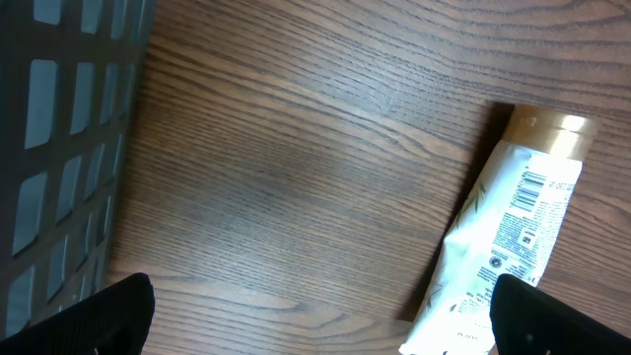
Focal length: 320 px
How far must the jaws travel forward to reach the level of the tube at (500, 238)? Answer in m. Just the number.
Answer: 0.123
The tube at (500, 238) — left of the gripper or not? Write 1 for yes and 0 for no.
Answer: 0
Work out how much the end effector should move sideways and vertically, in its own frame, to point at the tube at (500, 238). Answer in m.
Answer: right by 0.137 and down by 0.072
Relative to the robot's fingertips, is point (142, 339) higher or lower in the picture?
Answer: lower
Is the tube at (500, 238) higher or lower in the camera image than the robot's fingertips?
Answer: higher
